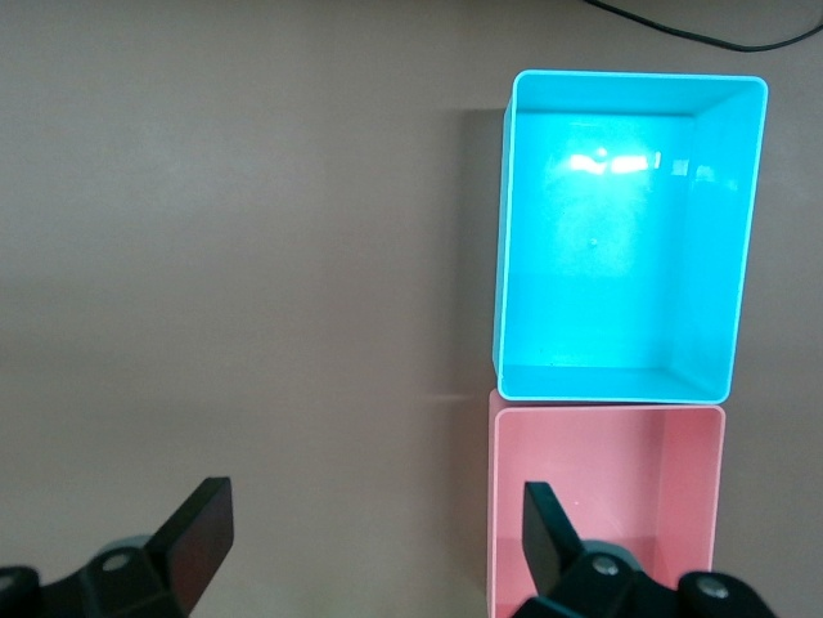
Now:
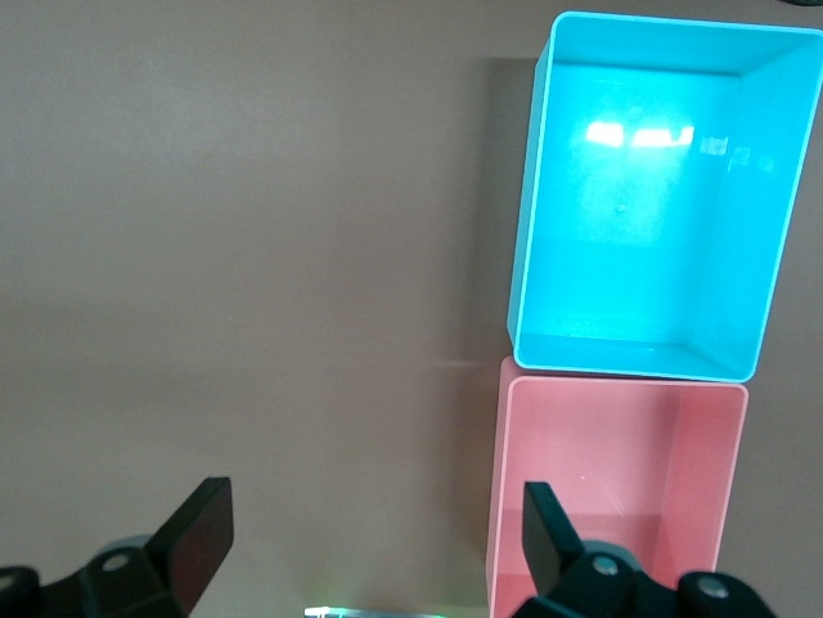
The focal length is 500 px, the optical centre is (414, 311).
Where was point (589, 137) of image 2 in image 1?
[558, 177]
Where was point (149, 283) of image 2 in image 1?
[148, 335]
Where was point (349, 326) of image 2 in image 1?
[341, 366]
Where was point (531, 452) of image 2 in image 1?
[524, 480]
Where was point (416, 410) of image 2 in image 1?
[409, 444]
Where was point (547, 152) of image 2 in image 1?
[520, 193]
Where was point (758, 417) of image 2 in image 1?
[741, 435]
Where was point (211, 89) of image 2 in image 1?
[202, 150]
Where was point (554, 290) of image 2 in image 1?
[536, 322]
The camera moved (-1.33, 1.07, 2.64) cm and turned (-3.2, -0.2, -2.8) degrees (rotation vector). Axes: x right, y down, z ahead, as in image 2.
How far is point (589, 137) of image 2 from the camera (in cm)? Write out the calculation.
Same point in image 1: (558, 177)
Lens distortion: small
Without the rotation = (558, 177) rotated by (3.2, 0.2, 2.8) degrees = (569, 154)
Parallax in x = 569 - 589 = -20 px
Pixels from centre = 569 - 414 = 155 px
Depth = (focal length * move right - pixels from centre * move ahead) / parallax = (500 * (-1.33) - 155 * 2.64) / (-20) = (-665 - 409.2) / (-20) = -1074.2 / (-20) = 53.7 cm
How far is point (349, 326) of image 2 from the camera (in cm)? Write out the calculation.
Same point in image 1: (341, 366)
Lens distortion: small
Without the rotation = (341, 366) rotated by (3.2, 0.2, 2.8) degrees = (341, 334)
Parallax in x = 341 - 349 = -8 px, too small to triangulate
Depth by eye ≈ 58.3 cm
